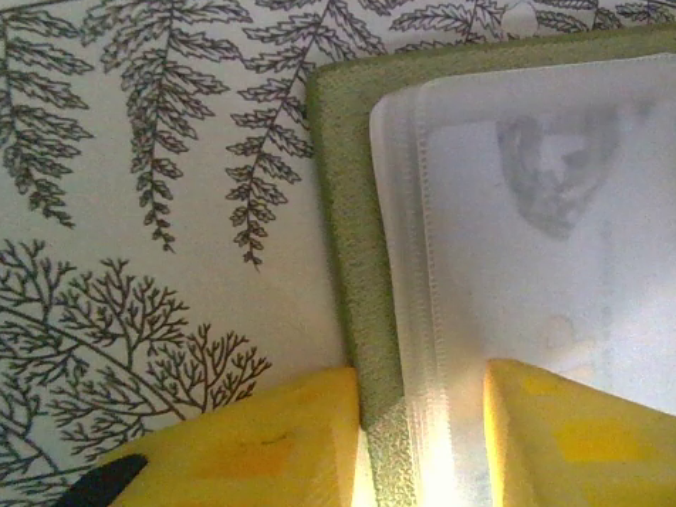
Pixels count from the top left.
[request] How much more must the gripper move forward for its fingers to be level with the green cover at pixel <344, 90> (inches)? Reply in plain English.
[reply] Moving straight along its axis, the tool tip reaches the level of the green cover at pixel <344, 90> after 0.5 inches.
[request] Relative to the gripper, how far over to the left or right is the green cover at pixel <344, 90> (inches)? Reply in plain English.
[reply] The TCP must translate sideways to align with the green cover at pixel <344, 90>, by 0.5 inches to the left.
